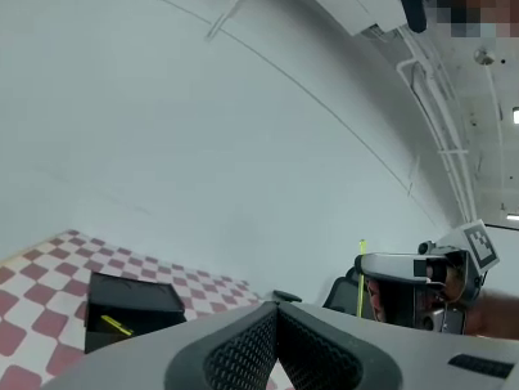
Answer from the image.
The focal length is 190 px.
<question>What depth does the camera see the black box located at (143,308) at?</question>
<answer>38.6 centimeters.</answer>
